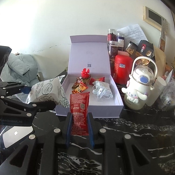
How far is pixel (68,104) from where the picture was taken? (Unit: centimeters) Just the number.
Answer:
16.0
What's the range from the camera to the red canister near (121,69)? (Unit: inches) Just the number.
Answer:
15.5
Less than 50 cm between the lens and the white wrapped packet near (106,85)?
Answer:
Yes
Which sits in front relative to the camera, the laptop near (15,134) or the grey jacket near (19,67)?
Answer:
laptop
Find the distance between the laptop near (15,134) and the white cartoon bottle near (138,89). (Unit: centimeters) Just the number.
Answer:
44.1
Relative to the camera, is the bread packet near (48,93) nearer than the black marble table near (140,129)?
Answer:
Yes
